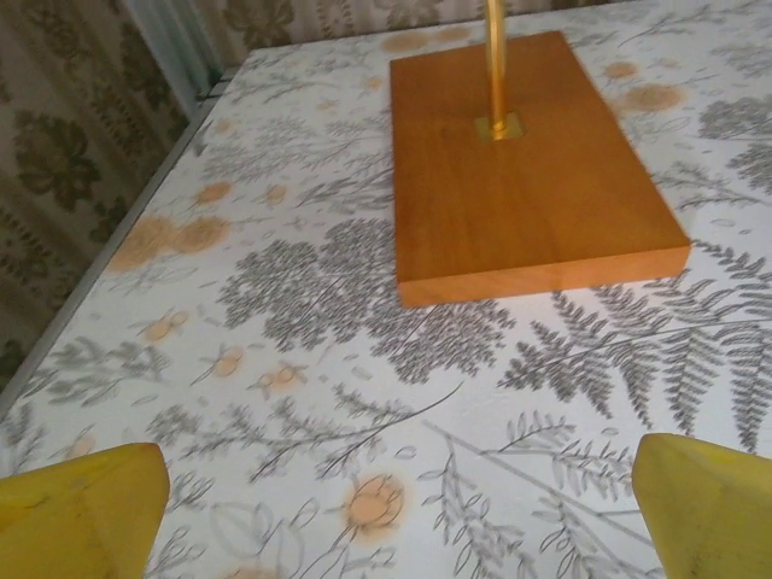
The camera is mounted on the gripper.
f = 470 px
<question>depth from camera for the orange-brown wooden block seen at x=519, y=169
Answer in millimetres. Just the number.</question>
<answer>235</answer>
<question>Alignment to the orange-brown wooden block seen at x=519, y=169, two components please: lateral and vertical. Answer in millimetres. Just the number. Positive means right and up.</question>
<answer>[62, 24]</answer>
